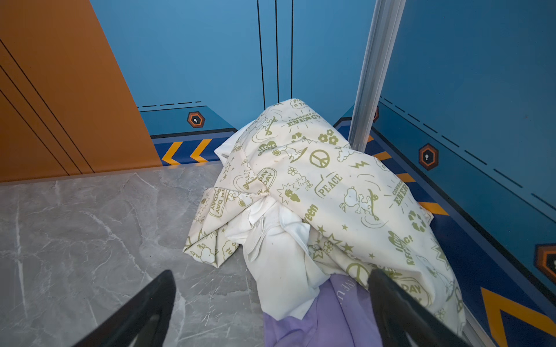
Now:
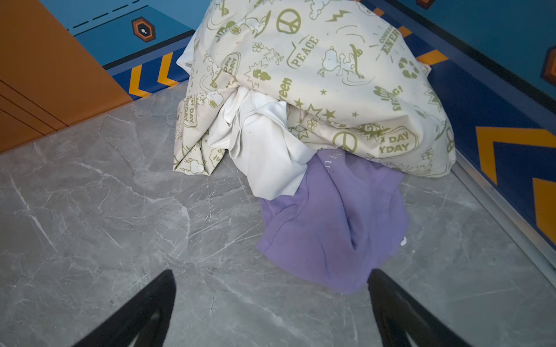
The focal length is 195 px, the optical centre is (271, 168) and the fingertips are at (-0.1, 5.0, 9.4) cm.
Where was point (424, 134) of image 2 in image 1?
[436, 295]
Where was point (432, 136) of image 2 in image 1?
[443, 297]
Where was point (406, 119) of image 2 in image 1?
[419, 275]
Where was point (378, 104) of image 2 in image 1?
[393, 253]
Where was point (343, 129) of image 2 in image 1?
[357, 262]
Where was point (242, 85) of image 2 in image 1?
[272, 196]
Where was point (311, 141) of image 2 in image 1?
[325, 263]
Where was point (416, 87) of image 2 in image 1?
[424, 240]
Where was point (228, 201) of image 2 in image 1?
[230, 304]
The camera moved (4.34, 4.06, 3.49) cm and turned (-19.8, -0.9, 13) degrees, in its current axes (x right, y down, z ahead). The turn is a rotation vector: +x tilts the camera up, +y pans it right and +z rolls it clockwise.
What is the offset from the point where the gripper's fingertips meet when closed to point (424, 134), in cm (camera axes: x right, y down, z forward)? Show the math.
Match in image 1: (436, 295)
Lens distortion: small, but non-square pixels can throw off triangulation
Estimated depth ≈ 20.1 cm
Right of the camera ≈ 15.8 cm
Down from the camera ≈ -3.2 cm
Offset = (right, down, depth) − fingertips = (15.8, -3.2, 20.1) − (-0.1, 5.0, 9.4) = (15.9, -8.2, 10.7) cm
Between the fingers? no
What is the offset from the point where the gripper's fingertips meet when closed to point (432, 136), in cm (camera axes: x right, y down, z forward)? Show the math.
Match in image 1: (443, 297)
Lens distortion: small, but non-square pixels can throw off triangulation
Estimated depth ≈ 20.8 cm
Right of the camera ≈ 17.2 cm
Down from the camera ≈ -3.1 cm
Offset = (right, down, depth) − fingertips = (17.2, -3.1, 20.8) − (-0.1, 5.0, 9.4) = (17.3, -8.1, 11.4) cm
Between the fingers? no
